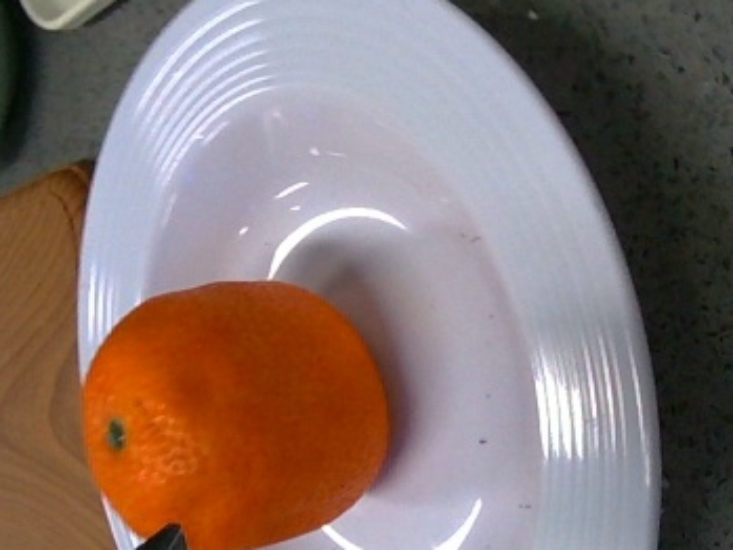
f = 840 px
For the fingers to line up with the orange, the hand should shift six centimetres to the left.
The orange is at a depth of nineteen centimetres.
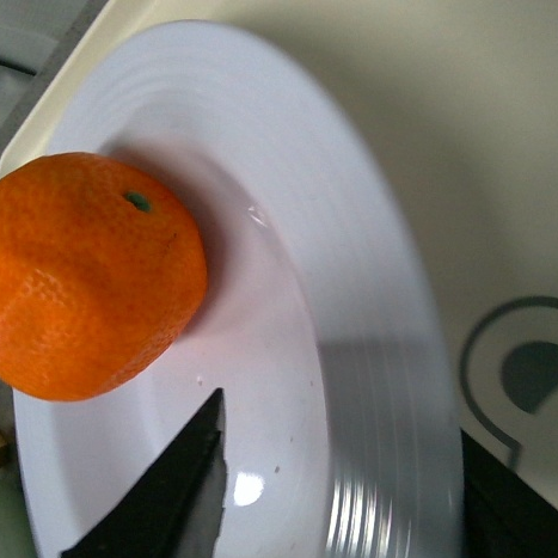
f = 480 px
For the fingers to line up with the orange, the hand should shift six centimetres to the left.
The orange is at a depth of thirteen centimetres.
